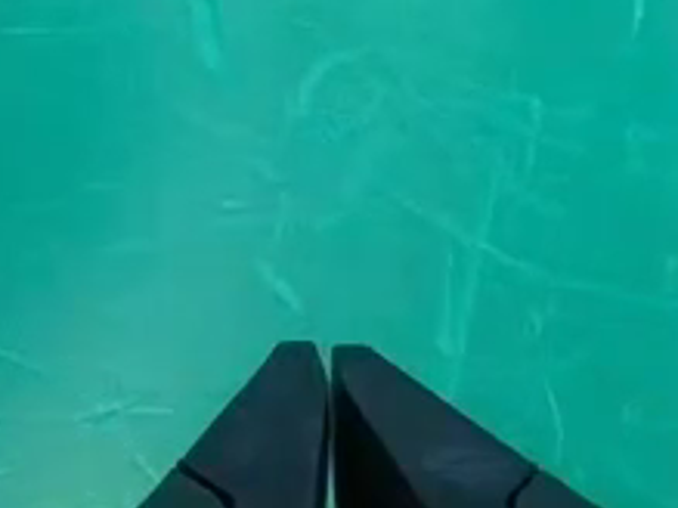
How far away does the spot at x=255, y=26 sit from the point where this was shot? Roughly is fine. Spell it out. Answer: Eight inches
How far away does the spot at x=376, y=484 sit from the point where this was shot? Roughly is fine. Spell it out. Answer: Three inches
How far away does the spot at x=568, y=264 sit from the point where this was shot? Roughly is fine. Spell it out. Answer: Seven inches
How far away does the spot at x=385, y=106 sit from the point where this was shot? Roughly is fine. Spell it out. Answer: Eight inches
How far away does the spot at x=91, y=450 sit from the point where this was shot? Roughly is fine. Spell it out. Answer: Six inches
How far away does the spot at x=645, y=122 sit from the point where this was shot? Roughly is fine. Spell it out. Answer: Eight inches
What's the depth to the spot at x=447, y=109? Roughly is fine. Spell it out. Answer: Eight inches
